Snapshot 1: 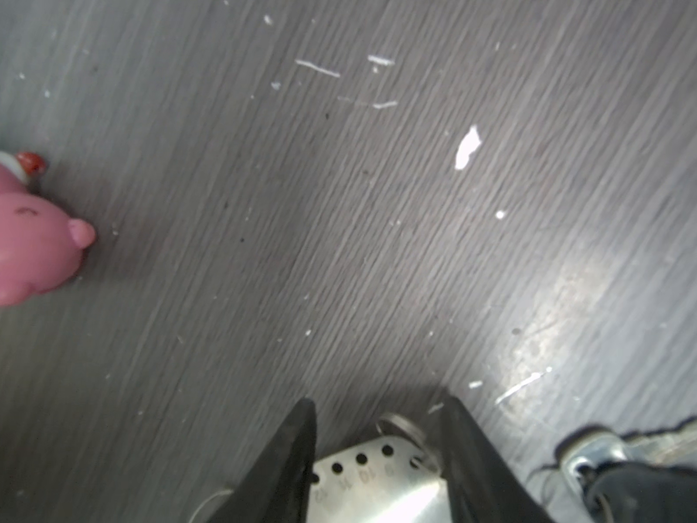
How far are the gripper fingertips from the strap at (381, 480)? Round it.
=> ~2 centimeters
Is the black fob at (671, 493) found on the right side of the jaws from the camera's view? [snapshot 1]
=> Yes
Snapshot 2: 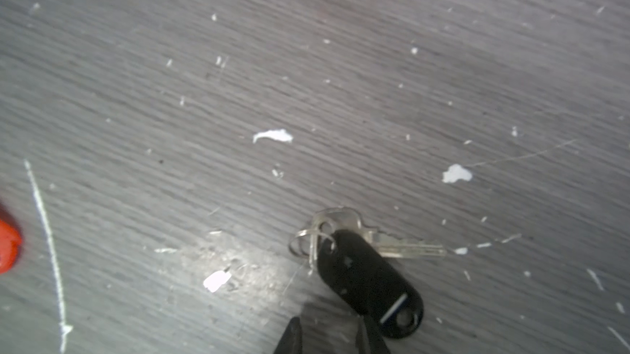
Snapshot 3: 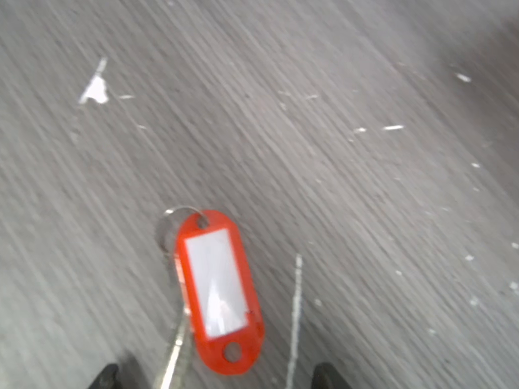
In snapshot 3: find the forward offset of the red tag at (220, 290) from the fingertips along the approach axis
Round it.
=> ~2 centimeters
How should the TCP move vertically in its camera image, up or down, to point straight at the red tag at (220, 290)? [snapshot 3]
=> Up
